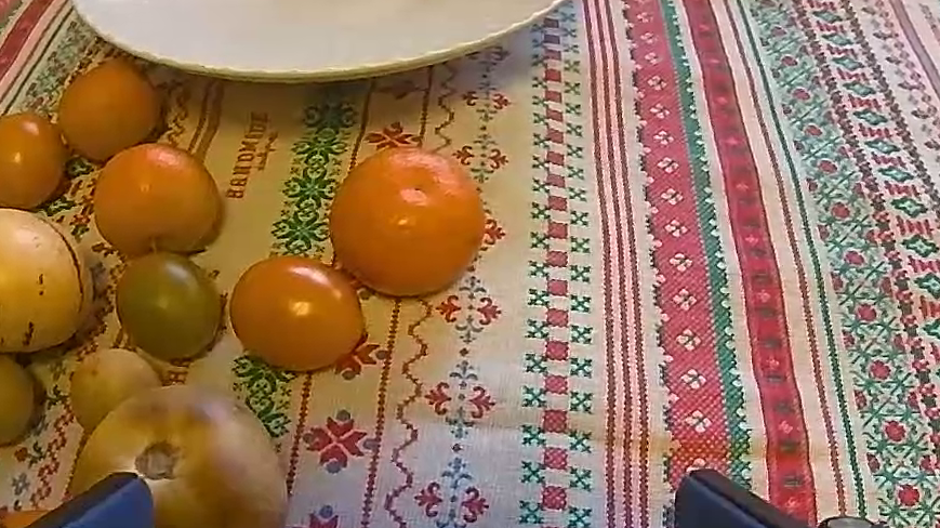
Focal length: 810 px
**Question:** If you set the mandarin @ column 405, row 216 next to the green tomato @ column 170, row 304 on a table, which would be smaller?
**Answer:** the green tomato

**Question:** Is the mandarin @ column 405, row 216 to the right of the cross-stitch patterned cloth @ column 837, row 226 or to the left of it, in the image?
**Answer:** left

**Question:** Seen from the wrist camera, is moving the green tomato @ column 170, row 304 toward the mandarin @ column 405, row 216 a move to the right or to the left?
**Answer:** right

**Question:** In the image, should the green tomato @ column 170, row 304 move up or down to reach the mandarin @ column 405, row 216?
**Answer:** up

